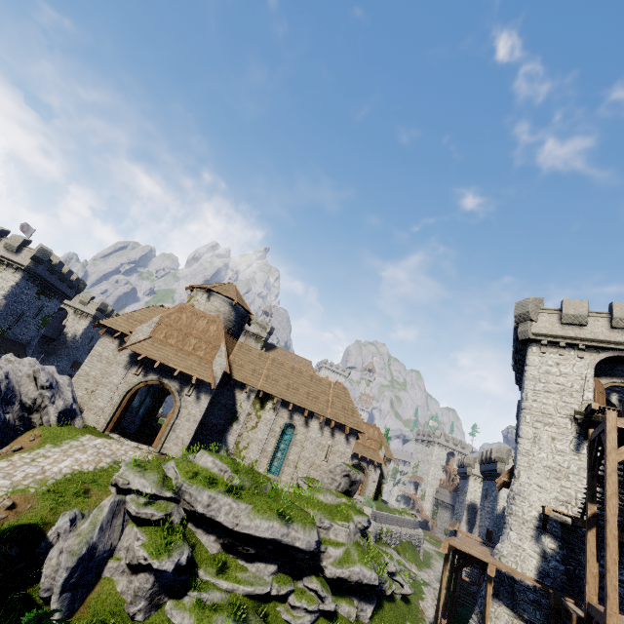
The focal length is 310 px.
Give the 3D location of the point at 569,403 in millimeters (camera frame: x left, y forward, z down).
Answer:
(-16221, 19625, 5734)

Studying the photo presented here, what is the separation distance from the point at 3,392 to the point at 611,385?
35033mm

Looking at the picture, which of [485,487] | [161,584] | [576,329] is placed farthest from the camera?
[485,487]

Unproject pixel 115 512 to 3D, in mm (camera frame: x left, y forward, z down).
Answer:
(7768, 12336, 7922)

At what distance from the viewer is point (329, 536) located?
55.7 feet

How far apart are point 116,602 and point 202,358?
12.4m

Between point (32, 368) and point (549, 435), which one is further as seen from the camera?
point (549, 435)

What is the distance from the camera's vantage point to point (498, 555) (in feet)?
57.9

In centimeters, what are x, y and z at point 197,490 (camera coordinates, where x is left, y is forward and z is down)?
(501, 1363, 782)

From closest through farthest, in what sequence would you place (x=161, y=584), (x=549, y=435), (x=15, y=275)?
(x=161, y=584)
(x=549, y=435)
(x=15, y=275)

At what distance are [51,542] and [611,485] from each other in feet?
61.4

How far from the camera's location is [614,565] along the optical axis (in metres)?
9.20

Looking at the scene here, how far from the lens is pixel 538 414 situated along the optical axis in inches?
789

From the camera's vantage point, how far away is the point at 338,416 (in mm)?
25297

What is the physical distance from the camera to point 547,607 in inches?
603

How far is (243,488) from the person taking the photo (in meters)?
15.0

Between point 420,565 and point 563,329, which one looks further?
point 420,565

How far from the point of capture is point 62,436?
16.1m

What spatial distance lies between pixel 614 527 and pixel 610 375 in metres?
15.1

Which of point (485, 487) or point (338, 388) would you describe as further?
point (485, 487)

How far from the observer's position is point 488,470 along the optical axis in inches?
1778

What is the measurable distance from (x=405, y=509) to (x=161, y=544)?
39.1 meters

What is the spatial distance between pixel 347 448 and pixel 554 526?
13092 mm
